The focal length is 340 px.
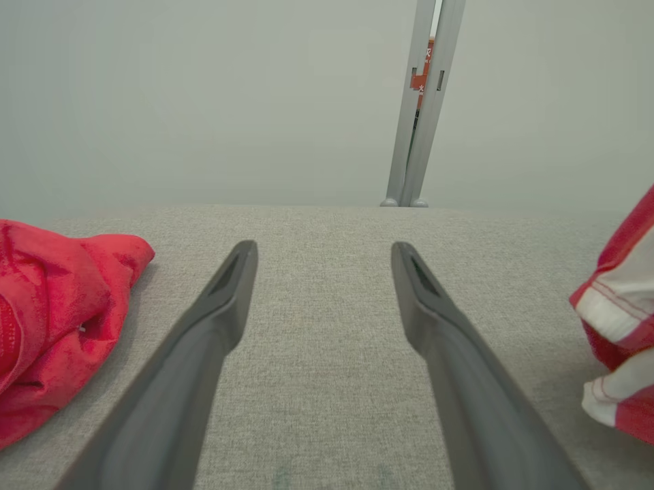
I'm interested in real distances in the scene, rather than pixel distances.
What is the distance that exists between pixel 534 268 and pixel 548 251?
0.149 feet

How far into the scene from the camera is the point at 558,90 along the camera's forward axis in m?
0.621

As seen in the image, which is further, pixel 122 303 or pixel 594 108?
pixel 594 108

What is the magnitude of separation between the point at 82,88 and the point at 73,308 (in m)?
0.589

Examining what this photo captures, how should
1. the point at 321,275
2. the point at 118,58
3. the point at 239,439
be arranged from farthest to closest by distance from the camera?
the point at 118,58
the point at 321,275
the point at 239,439

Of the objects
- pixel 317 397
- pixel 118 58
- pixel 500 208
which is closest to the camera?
pixel 317 397

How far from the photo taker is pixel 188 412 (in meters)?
0.062

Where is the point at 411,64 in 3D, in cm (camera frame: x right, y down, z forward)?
(15.0, -32.3, 58.3)

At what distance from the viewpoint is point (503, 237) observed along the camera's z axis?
1.200 ft

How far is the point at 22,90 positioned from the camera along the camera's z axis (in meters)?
0.559

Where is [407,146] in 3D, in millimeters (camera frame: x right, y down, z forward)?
(163, -199, 668)

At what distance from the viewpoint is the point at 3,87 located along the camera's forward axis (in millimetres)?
554

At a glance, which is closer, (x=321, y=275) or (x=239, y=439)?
(x=239, y=439)

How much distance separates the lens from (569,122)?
2.149 ft

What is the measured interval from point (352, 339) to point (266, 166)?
1.684ft

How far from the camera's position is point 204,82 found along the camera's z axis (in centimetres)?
57.7

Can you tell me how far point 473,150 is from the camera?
678mm

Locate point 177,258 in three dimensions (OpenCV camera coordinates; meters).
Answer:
(-0.136, 0.013, 0.296)

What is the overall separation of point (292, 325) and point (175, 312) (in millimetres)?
88

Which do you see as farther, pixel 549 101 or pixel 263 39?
pixel 549 101

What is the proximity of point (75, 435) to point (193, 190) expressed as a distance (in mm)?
584

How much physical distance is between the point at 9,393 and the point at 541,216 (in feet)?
1.682

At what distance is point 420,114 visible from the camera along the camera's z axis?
25.03 inches
